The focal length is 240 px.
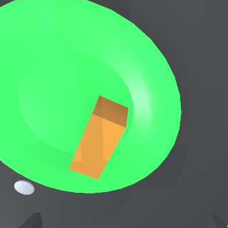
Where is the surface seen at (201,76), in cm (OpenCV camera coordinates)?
(8.0, -3.4, 21.3)

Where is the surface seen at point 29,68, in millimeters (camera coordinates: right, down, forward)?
(-76, -40, 225)

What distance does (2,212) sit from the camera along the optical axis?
1.141 ft

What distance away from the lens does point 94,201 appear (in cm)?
31.4

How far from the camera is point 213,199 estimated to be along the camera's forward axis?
29.0 centimetres

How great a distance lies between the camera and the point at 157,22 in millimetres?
195

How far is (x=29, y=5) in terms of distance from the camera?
182mm

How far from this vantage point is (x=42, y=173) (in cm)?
27.2

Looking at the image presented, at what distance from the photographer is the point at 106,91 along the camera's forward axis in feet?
0.74

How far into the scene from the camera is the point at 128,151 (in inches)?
9.97

